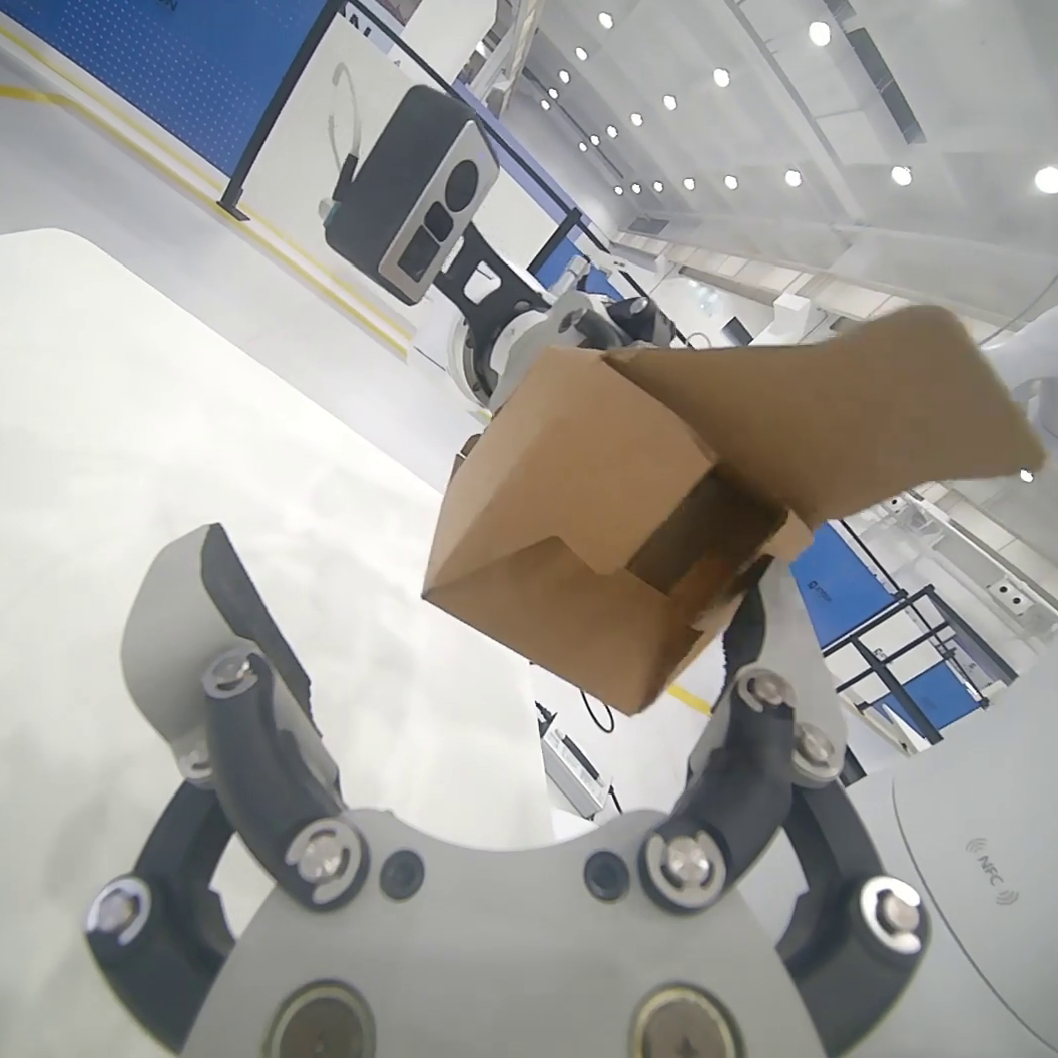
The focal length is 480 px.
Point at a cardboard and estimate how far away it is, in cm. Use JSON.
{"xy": [608, 512], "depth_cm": 11.5}
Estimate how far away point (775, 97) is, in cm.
406.2
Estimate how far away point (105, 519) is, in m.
0.282
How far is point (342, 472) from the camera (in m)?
0.497
